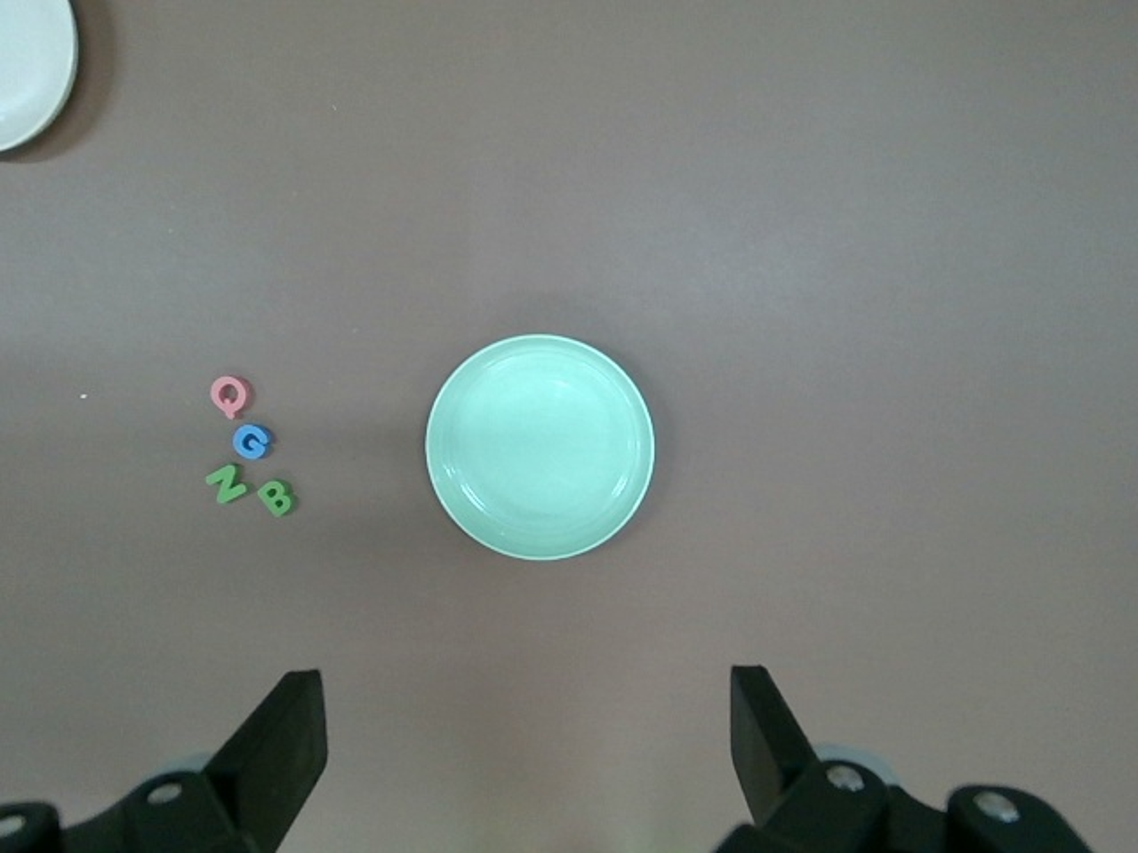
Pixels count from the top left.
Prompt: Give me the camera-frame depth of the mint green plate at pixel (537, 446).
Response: Close to 61.6 cm.

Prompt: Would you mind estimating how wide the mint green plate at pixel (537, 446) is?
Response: About 19.9 cm, judging by the image.

